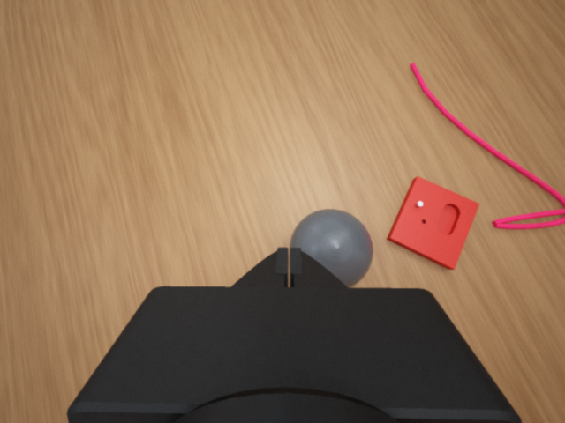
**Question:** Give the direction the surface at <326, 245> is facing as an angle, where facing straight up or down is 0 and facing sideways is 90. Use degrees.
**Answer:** 11 deg.

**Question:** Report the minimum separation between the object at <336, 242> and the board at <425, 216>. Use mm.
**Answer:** 30mm.

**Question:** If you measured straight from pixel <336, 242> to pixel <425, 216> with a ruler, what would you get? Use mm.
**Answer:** 112mm.

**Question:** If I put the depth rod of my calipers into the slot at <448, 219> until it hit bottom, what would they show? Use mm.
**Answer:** 6mm.

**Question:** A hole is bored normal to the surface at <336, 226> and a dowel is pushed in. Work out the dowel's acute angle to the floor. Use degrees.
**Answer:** 64 deg.

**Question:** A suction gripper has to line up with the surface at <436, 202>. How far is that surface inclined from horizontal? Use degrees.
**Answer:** 0 deg.

